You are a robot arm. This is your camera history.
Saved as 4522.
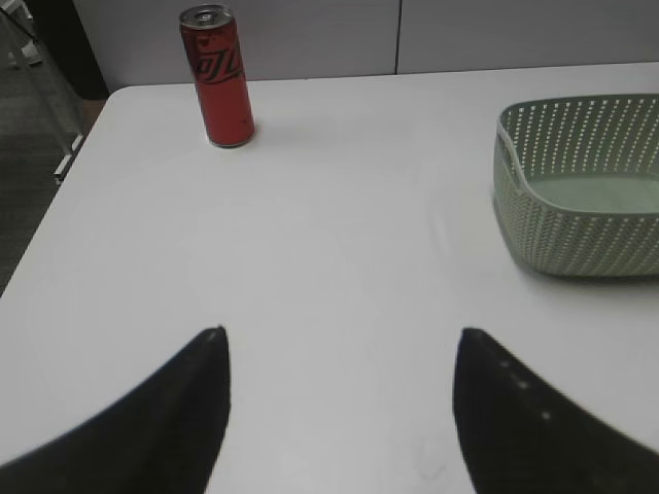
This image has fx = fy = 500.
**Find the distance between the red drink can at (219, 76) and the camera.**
About 51.7 cm.

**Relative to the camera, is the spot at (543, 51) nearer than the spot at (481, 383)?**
No.

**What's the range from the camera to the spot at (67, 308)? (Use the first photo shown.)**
About 42.1 cm.

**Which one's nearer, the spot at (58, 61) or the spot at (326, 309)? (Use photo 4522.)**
The spot at (326, 309).

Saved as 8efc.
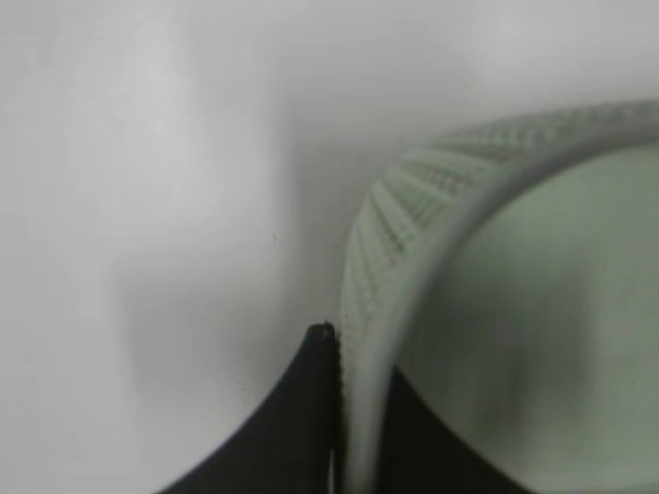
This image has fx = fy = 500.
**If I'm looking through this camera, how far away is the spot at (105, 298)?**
About 16.5 cm.

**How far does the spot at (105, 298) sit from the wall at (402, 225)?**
About 9.9 cm.

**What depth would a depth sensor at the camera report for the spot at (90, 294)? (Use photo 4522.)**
About 43.2 cm.

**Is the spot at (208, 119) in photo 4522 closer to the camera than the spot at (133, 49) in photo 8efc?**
No.

